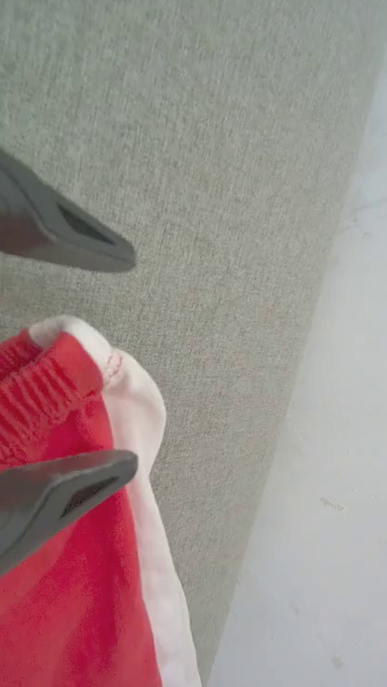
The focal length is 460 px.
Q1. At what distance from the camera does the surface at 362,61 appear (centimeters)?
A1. approximately 26.0 centimeters

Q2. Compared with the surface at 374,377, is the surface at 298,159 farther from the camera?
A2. no

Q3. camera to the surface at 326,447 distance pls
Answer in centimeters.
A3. approximately 40.9 centimeters

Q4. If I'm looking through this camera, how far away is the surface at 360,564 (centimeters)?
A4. approximately 37.3 centimeters

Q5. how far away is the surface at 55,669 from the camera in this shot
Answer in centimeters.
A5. approximately 16.0 centimeters

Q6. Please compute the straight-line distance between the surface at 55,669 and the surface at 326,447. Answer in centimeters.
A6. approximately 30.3 centimeters

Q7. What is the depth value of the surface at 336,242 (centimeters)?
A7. approximately 43.4 centimeters

